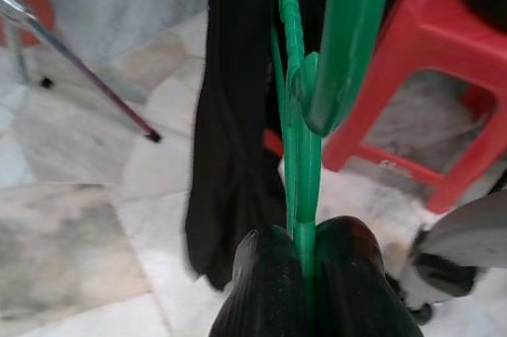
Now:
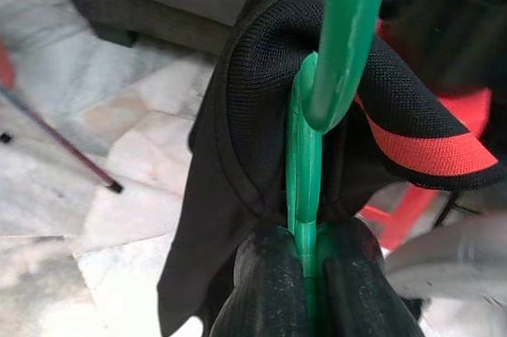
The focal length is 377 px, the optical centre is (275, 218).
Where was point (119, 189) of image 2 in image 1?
[157, 139]
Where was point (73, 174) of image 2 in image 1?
[113, 122]
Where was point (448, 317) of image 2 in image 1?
[498, 289]
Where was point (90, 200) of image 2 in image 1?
[129, 149]
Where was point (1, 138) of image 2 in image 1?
[43, 83]
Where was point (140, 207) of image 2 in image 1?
[178, 158]
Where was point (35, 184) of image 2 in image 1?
[76, 130]
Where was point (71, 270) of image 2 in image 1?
[110, 218]
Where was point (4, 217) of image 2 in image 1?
[47, 163]
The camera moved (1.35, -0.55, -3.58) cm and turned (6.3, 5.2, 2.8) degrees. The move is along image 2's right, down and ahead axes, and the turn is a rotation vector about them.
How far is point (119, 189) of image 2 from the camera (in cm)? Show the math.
In image 1: (157, 139)
Lens distortion: small
Without the rotation = (157, 139) rotated by (-6.3, -5.2, -2.8) degrees = (118, 186)
Parallax in y = 186 - 189 = -3 px, too small to triangulate
Estimated depth ~ 95.2 cm
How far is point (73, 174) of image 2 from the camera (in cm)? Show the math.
In image 1: (113, 122)
Lens distortion: small
Without the rotation = (113, 122) rotated by (-6.3, -5.2, -2.8) degrees = (71, 171)
Parallax in y = 171 - 174 = -3 px, too small to triangulate
Estimated depth ~ 96.3 cm
